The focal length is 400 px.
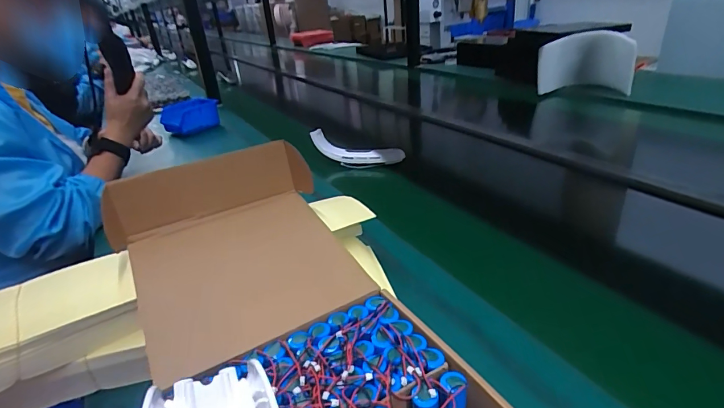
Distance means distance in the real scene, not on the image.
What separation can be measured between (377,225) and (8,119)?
59.0 cm

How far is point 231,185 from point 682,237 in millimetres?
1493

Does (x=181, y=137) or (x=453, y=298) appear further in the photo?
(x=181, y=137)

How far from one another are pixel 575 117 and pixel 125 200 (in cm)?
122.7

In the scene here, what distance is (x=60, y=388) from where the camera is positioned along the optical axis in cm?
36.9

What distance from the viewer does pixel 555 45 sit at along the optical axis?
114.5 centimetres

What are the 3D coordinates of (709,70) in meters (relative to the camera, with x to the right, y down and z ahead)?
(1.167, -0.446, 1.353)

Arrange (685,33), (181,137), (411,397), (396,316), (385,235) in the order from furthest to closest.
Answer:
(685,33)
(181,137)
(385,235)
(396,316)
(411,397)

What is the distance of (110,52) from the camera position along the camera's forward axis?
72.4 cm

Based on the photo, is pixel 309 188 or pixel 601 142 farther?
pixel 601 142

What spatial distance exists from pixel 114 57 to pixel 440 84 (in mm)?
1561

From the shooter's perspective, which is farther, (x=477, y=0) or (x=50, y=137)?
(x=477, y=0)

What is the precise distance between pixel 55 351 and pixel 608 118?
52.02 inches

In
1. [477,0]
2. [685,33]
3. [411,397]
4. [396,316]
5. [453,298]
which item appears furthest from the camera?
[477,0]

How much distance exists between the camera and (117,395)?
1.253ft

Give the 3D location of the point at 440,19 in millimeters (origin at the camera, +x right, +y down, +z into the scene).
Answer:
(461, -1088, 2373)

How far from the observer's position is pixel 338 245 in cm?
43.3

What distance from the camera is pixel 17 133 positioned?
626mm

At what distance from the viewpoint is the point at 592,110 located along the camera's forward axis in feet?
3.855

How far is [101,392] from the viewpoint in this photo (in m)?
0.382

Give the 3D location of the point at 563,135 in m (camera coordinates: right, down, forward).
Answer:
(0.645, -0.217, 1.288)

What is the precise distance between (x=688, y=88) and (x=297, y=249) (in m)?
1.364

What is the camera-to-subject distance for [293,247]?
1.462 feet
